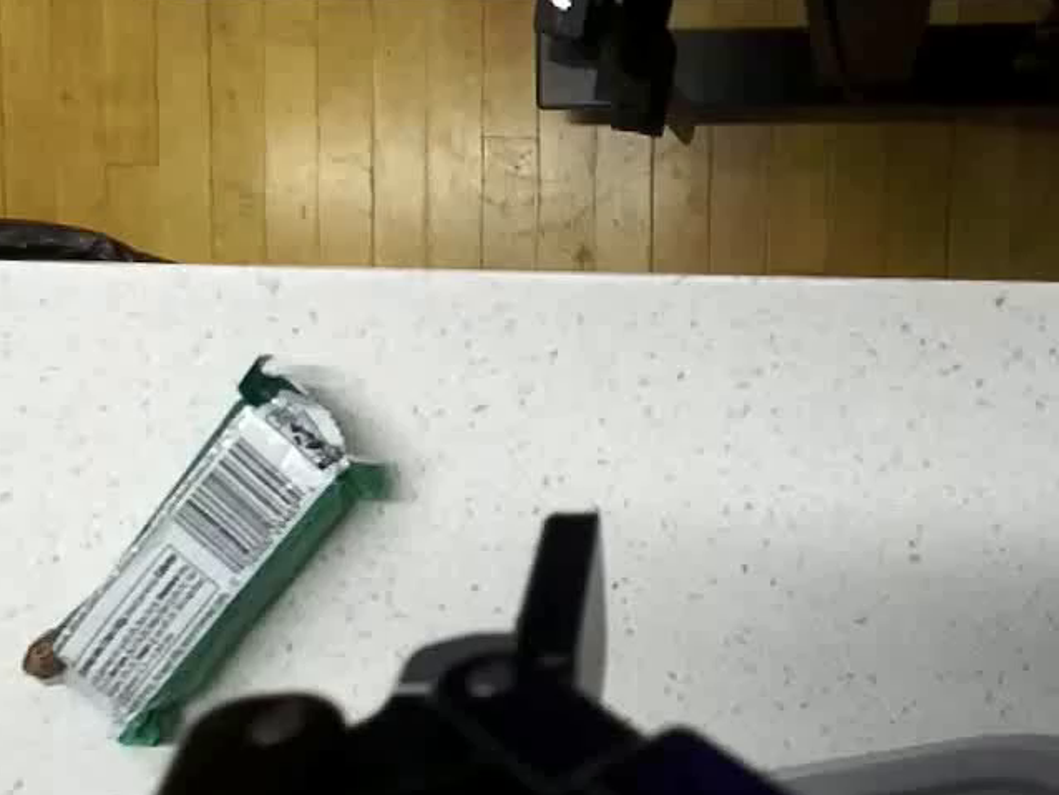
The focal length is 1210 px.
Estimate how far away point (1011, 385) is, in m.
0.337
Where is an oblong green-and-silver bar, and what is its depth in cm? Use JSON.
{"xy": [209, 566], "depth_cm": 34.5}
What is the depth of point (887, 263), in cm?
119.0
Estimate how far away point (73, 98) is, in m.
1.275
